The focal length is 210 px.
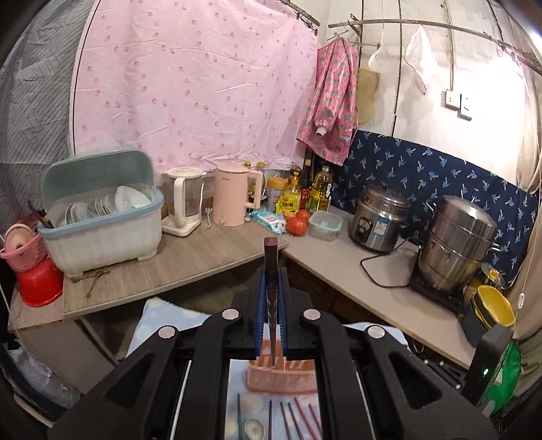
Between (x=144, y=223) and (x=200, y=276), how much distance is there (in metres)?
0.22

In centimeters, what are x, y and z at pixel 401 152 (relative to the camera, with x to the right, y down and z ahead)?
(66.8, -34.7, 88.5)

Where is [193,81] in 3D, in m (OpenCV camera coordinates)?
(-0.297, -0.526, 0.623)

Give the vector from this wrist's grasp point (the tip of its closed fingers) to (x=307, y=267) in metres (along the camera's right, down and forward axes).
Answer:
(0.129, 0.135, 0.593)

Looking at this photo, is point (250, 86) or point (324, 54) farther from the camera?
point (324, 54)

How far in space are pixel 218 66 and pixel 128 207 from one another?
2.090ft

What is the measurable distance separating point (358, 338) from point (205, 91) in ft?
2.87

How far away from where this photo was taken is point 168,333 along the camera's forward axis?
0.06m

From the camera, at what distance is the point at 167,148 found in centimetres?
68.2

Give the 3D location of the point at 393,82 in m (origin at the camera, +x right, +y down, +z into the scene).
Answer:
(0.716, -0.810, 0.874)

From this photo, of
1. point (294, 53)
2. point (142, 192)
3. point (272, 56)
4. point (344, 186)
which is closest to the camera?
point (142, 192)

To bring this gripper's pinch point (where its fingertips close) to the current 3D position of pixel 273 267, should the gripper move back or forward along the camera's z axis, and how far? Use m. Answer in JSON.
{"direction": "back", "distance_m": 0.018}

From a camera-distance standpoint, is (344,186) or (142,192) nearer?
(142,192)

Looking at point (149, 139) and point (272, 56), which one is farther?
point (272, 56)

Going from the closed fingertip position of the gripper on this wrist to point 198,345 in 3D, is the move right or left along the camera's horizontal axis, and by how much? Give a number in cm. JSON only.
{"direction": "left", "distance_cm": 2.4}

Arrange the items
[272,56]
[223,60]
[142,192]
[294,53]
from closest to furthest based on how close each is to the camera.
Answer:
[142,192] < [223,60] < [272,56] < [294,53]

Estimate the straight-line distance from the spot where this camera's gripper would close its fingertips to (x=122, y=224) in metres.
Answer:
0.50

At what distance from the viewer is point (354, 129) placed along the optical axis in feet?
3.45

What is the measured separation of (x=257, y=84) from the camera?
2.721 ft

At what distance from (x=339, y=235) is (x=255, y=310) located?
3.105ft

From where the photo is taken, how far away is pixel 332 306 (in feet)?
2.61

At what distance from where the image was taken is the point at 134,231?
0.48 meters

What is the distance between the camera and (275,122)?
102.9 centimetres

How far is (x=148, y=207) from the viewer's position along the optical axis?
1.579 ft

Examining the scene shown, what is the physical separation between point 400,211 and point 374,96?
0.74m

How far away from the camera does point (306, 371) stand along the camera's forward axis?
0.26 metres

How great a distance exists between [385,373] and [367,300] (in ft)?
2.11
